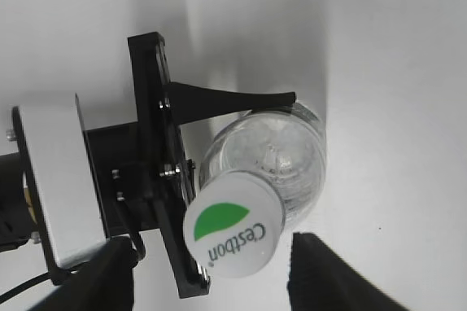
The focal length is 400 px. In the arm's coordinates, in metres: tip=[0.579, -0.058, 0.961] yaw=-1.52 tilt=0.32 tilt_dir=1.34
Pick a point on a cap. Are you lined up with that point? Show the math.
Cap: at (233, 226)
Spot straight below the gripper: (211, 264)
Error right in the image ~ 0.007 m
Error up in the image ~ 0.014 m
Image right, in the arm's axes = (cos(yaw), sin(yaw)) = (cos(-1.52), sin(-1.52)) = (0.051, -0.999)
Image up, in the arm's axes = (-sin(yaw), cos(yaw)) = (0.999, 0.051)
Move = error right * image right + error up * image up = 0.007 * (0.051, -0.999) + 0.014 * (0.999, 0.051) = (0.014, -0.006) m
New position = tip + move = (0.579, -0.058) + (0.014, -0.006) = (0.593, -0.064) m
Distance to move = sqrt(0.014**2 + (-0.006)**2) = 0.015 m
Lined up (within 0.02 m)? 0.015 < 0.02, so yes
